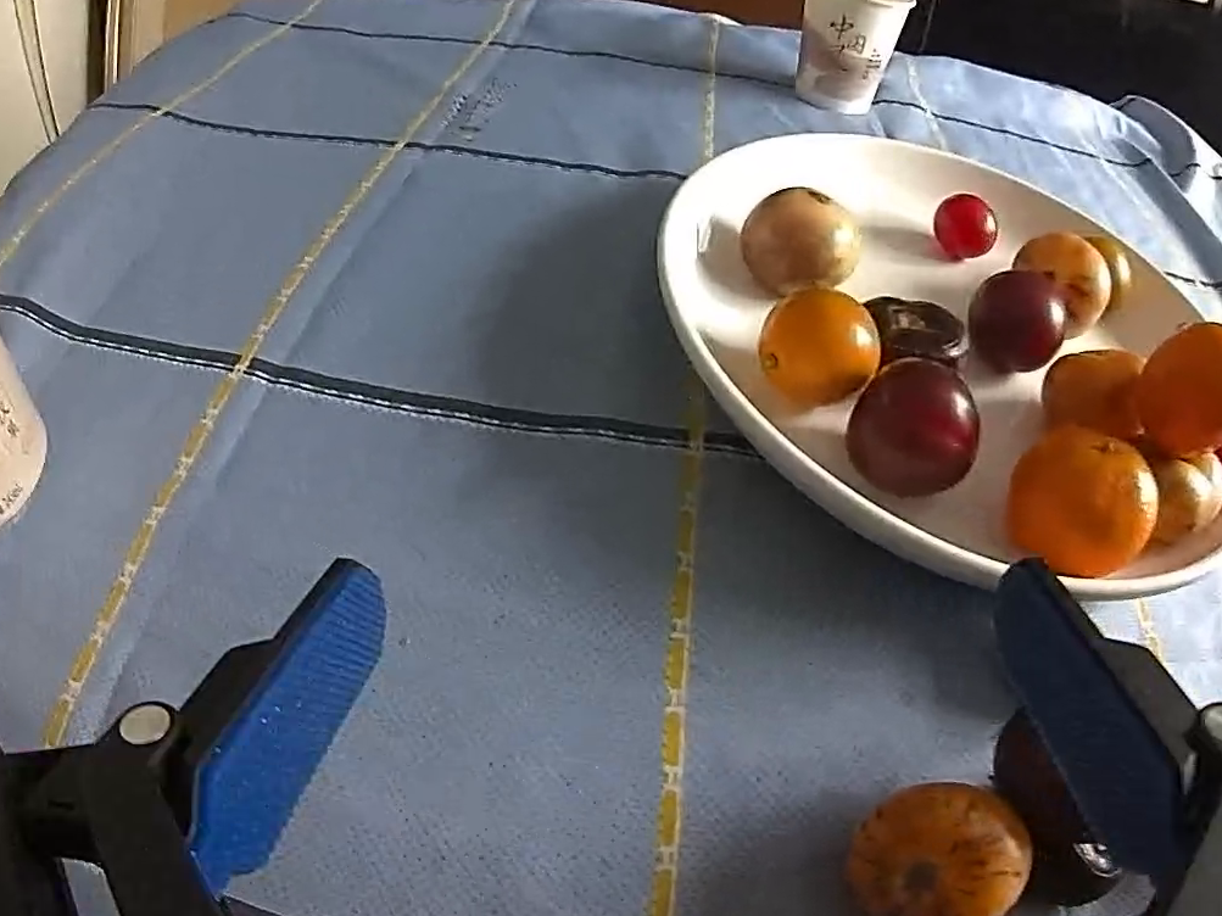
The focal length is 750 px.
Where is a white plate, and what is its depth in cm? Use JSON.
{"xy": [891, 185], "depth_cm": 35.5}
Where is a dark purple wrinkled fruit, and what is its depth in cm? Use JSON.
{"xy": [1073, 867], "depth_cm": 12.9}
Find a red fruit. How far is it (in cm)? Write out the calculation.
Location: (911, 428)
Opposite edges: (913, 358), (913, 496)
Span in pixels = 496 − 358 = 138 px
Actual span ≈ 4.0 cm
Depth = focal length × actual span / span in pixels = 750 × 4.0 / 138 = 21.7 cm
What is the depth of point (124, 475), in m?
0.19
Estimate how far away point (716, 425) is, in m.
0.25
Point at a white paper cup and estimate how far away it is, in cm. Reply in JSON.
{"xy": [857, 15], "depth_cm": 42.2}
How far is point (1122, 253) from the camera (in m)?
0.31
